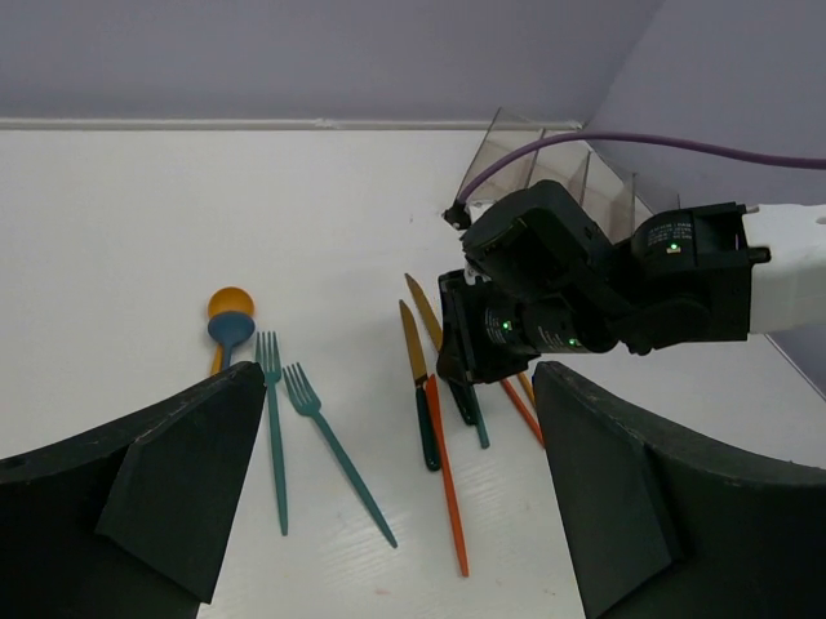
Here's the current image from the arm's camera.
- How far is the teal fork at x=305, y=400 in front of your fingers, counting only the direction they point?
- Approximately 14.4 cm.
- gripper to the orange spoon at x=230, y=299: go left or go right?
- Left.
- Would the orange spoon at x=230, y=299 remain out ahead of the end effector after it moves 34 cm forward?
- No.
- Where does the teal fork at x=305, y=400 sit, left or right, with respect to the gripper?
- Left.
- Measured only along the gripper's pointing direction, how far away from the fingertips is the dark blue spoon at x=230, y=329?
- Approximately 19.7 cm.
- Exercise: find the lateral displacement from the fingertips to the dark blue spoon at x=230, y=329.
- Left 16.2 cm.
